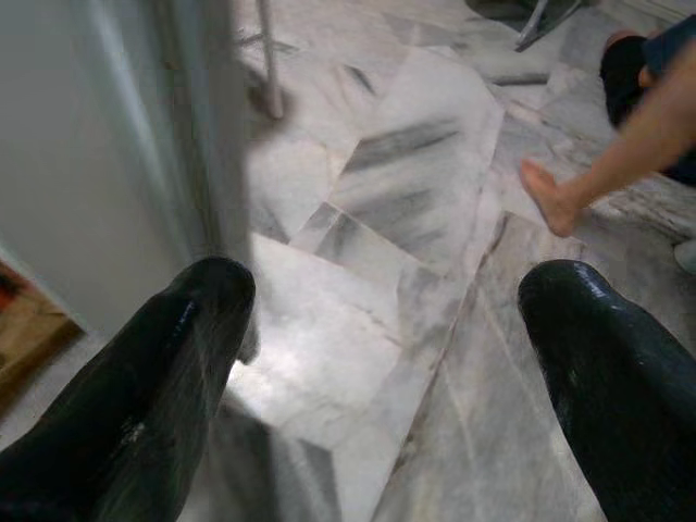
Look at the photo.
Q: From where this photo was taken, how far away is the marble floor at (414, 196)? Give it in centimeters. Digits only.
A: 100.5
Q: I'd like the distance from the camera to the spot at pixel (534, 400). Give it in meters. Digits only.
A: 0.825
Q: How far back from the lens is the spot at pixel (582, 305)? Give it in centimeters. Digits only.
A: 8.0
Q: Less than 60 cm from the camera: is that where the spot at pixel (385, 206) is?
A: Nope
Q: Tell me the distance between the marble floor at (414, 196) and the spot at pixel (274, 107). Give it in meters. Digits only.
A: 0.380
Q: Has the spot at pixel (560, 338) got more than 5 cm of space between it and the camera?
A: Yep
